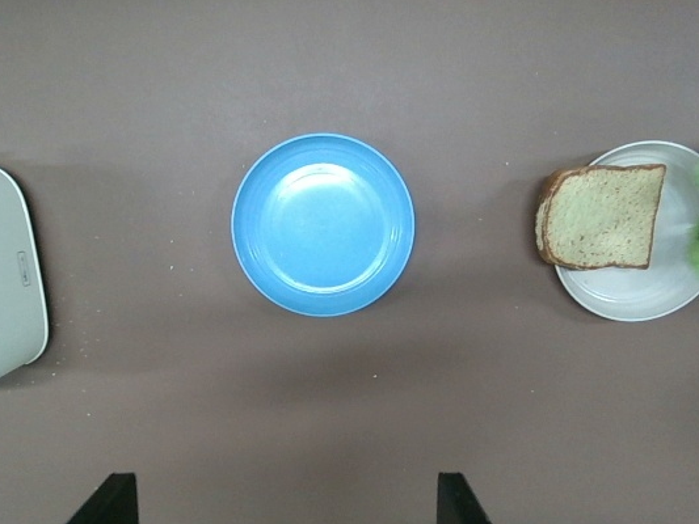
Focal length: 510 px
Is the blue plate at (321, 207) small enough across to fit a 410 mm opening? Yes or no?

Yes.

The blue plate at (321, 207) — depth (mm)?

~566 mm.

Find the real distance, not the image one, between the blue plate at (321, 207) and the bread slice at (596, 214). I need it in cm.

~29.2 cm.

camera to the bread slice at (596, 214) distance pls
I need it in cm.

~53.5 cm.

